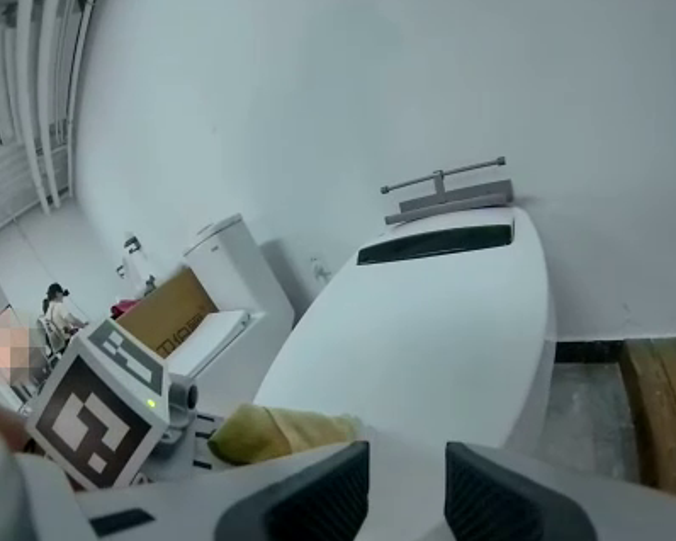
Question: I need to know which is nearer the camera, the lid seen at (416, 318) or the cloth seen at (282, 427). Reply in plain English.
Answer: The cloth, I think.

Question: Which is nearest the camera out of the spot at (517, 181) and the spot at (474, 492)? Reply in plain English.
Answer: That's the spot at (474, 492).

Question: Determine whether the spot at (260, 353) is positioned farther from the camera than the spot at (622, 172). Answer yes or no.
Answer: yes

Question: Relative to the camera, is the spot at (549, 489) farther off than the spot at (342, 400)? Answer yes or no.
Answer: no

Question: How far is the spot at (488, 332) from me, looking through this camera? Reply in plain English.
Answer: 23.6 centimeters, roughly.

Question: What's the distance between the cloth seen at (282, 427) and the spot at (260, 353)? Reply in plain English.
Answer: 79.4 centimeters or so.

